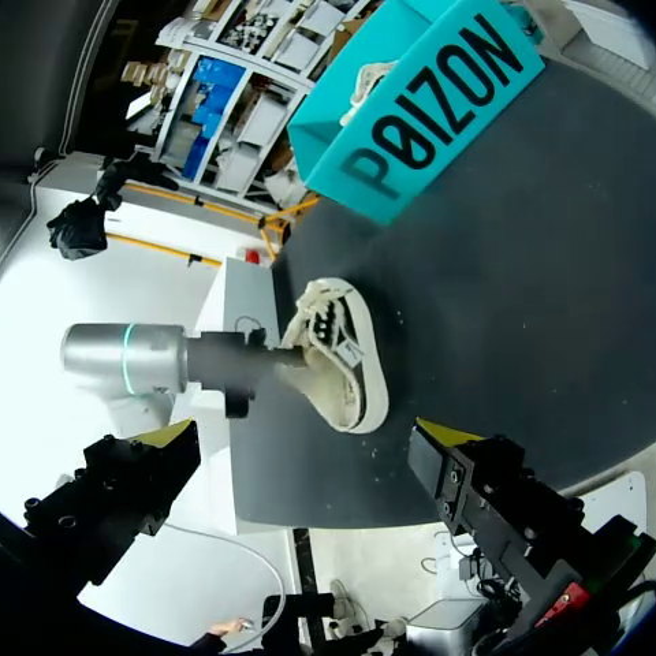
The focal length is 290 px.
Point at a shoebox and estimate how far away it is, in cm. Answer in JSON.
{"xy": [433, 115], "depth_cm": 26.3}
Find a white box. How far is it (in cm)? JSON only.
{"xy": [269, 112], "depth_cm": 170.9}
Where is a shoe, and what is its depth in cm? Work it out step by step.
Position in the image: (319, 335)
Edges: (280, 370), (376, 348)
Size in the image = sqrt((376 - 280)^2 + (370 - 348)^2) = 98 px
Physical size: about 13.9 cm
Distance = focal length * physical size / size in the image = 290 * 13.9 / 98 = 41.1 cm
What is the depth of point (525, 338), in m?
0.218
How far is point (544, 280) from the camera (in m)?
0.206
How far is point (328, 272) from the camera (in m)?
0.557
